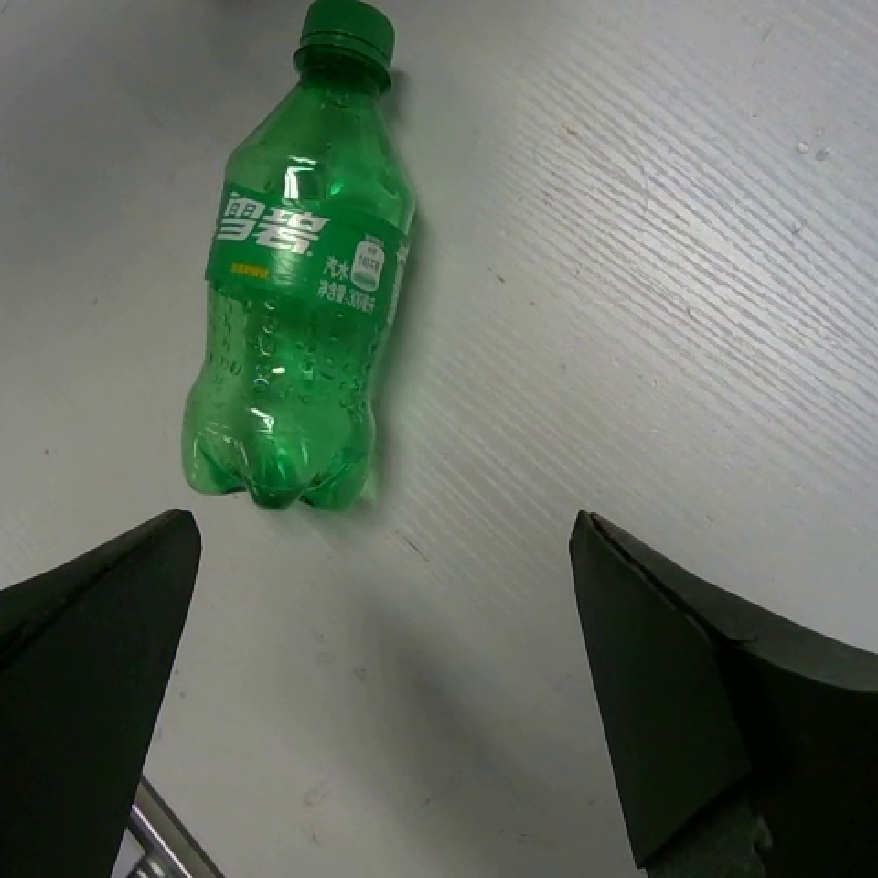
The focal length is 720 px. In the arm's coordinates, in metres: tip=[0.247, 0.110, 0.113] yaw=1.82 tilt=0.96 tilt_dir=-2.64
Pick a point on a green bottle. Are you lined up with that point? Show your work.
Green bottle: at (295, 275)
Going straight down, the gripper lands at: (493, 507)
Offset right in the picture ≈ -0.046 m
Offset up in the picture ≈ 0.068 m
Picture right, in the arm's axes = (cos(yaw), sin(yaw)) = (cos(1.82), sin(1.82)) = (-0.247, 0.969)
Picture up, in the arm's axes = (-sin(yaw), cos(yaw)) = (-0.969, -0.247)
Move = offset right × picture right + offset up × picture up = -0.046 × (-0.247, 0.969) + 0.068 × (-0.969, -0.247) = (-0.055, -0.061) m
New position = tip + move = (0.247, 0.110) + (-0.055, -0.061) = (0.192, 0.049) m
Distance to move = √((-0.055)² + (-0.061)²) = 0.082 m
Lined up (within 0.02 m)? 0.082 ≥ 0.02, so no
